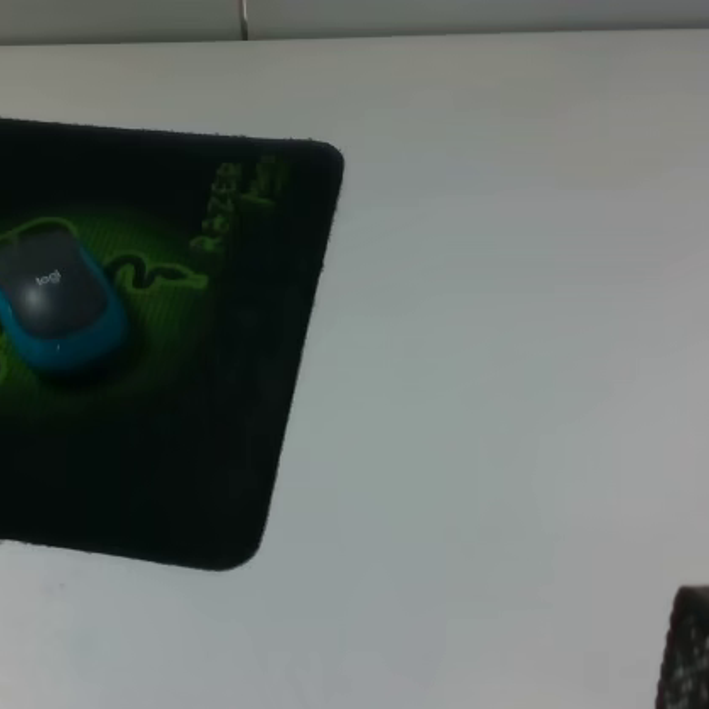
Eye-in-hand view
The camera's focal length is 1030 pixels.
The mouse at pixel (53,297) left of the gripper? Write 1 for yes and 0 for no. 1
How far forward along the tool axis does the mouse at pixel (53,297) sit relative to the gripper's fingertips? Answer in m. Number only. 0.351
